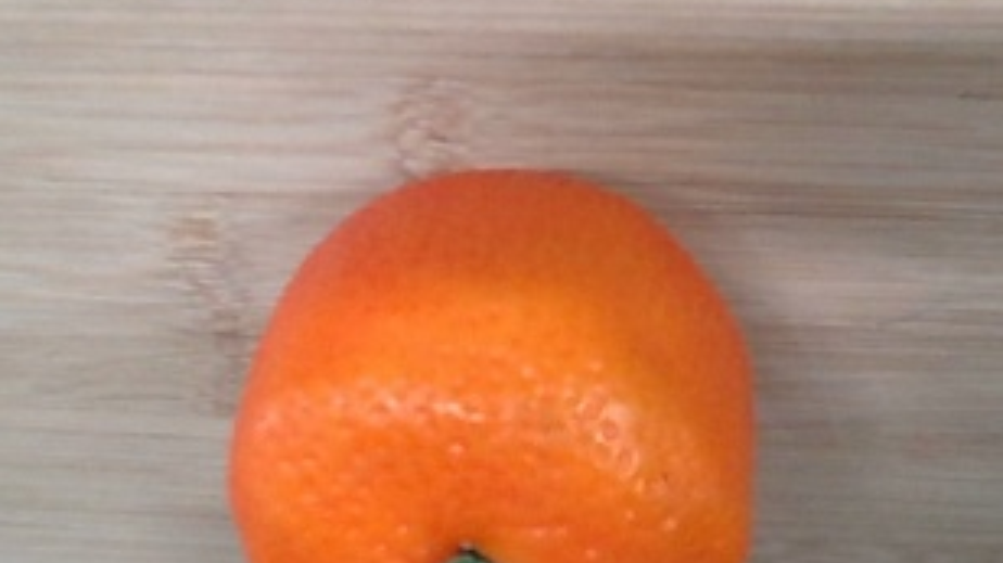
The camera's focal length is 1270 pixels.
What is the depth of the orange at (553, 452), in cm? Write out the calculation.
True size ≈ 6.2 cm
Edge pixels: (232, 452), (753, 452)
Apparent size = 753 − 232 = 521 px
Distance from the camera = focal length × true size / apparent size = 1270 × 6.2 / 521 = 15.1 cm
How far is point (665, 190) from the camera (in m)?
0.182
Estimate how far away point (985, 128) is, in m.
0.177
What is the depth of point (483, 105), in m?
0.179
